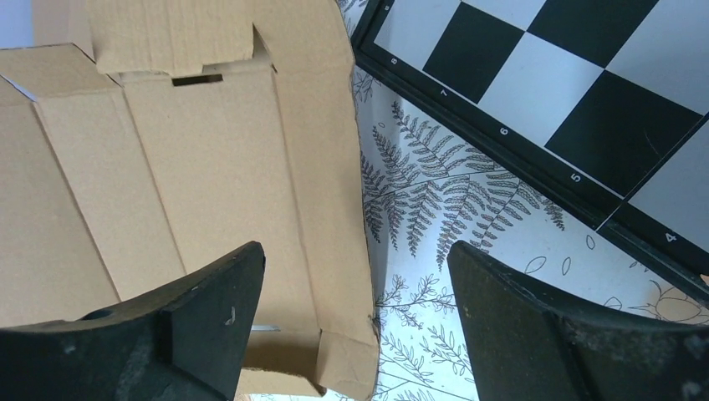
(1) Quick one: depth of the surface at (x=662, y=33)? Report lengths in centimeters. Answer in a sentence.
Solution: From where the picture was taken, the surface at (x=662, y=33) is about 12.6 centimeters away.
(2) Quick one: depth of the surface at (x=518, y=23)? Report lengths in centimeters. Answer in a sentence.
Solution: From where the picture was taken, the surface at (x=518, y=23) is about 15.4 centimeters away.
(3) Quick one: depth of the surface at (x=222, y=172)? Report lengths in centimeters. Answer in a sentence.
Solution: From where the picture was taken, the surface at (x=222, y=172) is about 21.9 centimeters away.
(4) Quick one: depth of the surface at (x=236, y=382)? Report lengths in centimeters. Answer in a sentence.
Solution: From where the picture was taken, the surface at (x=236, y=382) is about 11.5 centimeters away.
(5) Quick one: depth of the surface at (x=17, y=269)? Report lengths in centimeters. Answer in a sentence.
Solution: From where the picture was taken, the surface at (x=17, y=269) is about 22.4 centimeters away.
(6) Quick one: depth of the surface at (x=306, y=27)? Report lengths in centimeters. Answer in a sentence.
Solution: From where the picture was taken, the surface at (x=306, y=27) is about 16.9 centimeters away.
